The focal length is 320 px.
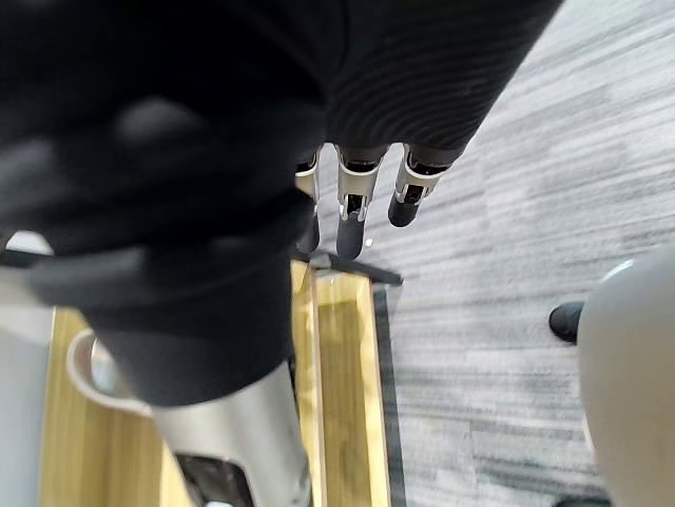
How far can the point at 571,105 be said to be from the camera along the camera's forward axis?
0.535 meters

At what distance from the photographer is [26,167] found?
3.8 cm

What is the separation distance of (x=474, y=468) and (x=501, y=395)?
0.138 metres

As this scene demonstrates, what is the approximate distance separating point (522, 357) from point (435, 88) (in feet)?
1.906

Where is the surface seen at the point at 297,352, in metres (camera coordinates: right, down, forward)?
(-0.046, 0.123, 0.462)

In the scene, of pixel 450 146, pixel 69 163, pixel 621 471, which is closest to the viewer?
pixel 69 163

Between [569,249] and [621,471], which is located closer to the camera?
[621,471]

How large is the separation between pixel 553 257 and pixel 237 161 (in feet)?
2.000

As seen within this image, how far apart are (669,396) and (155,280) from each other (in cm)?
19.0

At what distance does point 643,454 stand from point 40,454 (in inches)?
21.86

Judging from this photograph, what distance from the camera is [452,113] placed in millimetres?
78

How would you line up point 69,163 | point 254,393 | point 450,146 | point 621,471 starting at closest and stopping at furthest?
point 69,163
point 254,393
point 450,146
point 621,471

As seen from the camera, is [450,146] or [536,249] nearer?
[450,146]

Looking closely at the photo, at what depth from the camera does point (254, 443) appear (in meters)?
0.060

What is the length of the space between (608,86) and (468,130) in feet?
2.097

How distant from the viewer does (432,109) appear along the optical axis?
0.075 metres

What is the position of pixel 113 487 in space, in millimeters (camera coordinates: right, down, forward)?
(-283, 287, 412)

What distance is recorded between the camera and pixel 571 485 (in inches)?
18.44

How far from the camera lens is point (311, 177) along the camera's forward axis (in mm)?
122

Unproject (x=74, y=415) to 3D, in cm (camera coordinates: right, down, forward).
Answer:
(-32.3, 18.7, 39.9)

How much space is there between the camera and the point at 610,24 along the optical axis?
51.4cm

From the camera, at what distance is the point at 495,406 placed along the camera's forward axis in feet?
1.787
